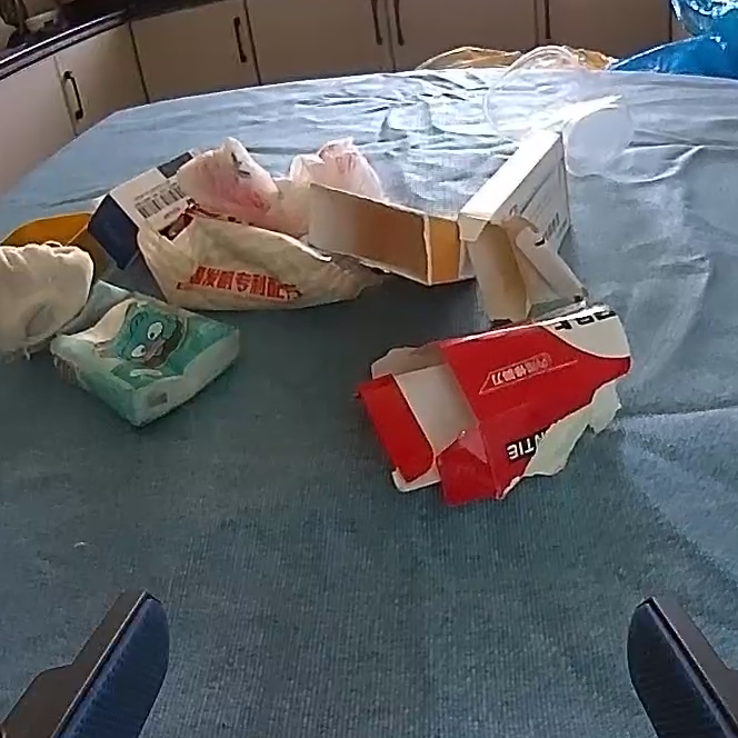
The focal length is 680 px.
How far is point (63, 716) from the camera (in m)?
0.074
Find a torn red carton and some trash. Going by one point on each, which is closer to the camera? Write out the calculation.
Torn red carton: at (474, 412), depth ≈ 21.0 cm
Trash: at (146, 357), depth ≈ 26.3 cm
Compare the depths: 21.0 < 26.3
Closer to the camera: torn red carton
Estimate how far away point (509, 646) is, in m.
0.177
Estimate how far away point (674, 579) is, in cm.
18.7
